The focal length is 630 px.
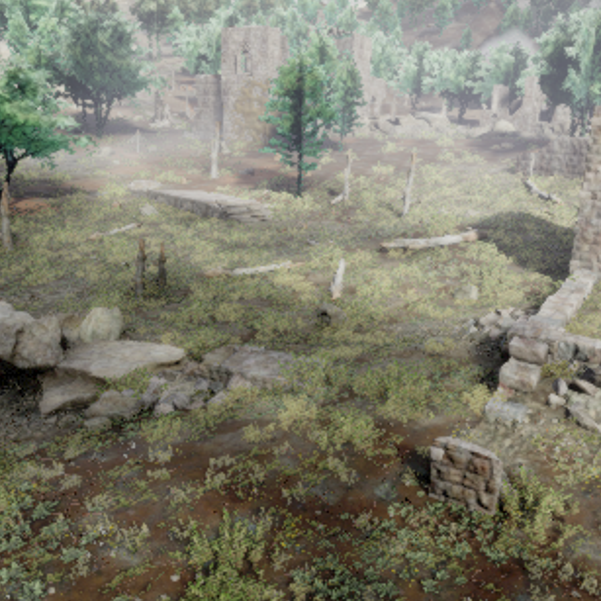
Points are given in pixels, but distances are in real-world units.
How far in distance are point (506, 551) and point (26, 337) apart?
1487 cm

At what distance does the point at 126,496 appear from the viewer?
1189 centimetres

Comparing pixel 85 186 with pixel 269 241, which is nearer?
pixel 269 241

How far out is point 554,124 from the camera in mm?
71788

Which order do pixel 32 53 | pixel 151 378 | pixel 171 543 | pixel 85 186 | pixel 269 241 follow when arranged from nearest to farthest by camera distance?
pixel 171 543 < pixel 151 378 < pixel 269 241 < pixel 85 186 < pixel 32 53

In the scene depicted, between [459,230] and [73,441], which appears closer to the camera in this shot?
[73,441]

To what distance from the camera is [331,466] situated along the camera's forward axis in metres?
12.2

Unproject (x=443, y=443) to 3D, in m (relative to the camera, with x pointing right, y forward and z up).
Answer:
(2.65, 11.19, -2.65)

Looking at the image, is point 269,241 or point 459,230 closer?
point 459,230

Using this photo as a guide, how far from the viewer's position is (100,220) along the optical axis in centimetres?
4198

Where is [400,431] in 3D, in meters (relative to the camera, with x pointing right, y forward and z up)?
(2.22, 13.43, -2.90)

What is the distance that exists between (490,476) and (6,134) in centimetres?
4208

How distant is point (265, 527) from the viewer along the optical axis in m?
11.0

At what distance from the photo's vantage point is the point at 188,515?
11.0m

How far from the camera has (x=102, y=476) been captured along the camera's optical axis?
41.4ft

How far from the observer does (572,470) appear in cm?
1185

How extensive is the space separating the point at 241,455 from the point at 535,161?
38829mm

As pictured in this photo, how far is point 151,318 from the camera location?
22969 millimetres

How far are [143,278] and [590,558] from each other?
21.6 metres

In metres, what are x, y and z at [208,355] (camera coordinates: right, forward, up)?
(-2.67, 19.21, -1.69)

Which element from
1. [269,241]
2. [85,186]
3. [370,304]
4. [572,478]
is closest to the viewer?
[572,478]

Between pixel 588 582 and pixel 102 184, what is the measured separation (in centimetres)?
5064

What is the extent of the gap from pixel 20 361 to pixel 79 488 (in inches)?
303
